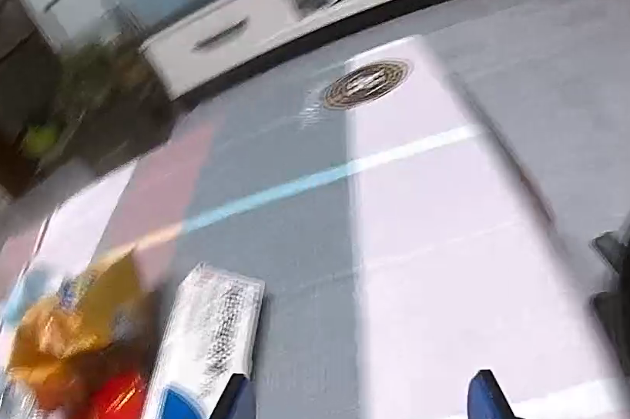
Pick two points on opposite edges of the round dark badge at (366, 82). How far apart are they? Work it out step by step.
Physical size ≈ 9.1 cm
Opposite edges: (321, 100), (410, 66)
Size in the image = sqrt((410 - 321)^2 + (100 - 66)^2) = 95 px
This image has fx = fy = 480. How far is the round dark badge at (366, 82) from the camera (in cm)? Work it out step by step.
Depth = focal length * physical size / size in the image = 480 * 9.1 / 95 = 46.0 cm
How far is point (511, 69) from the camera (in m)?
1.18
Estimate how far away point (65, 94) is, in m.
1.69
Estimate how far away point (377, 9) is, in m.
1.69
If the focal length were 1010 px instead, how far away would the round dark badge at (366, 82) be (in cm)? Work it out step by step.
Depth = focal length * physical size / size in the image = 1010 * 9.1 / 95 = 96.7 cm
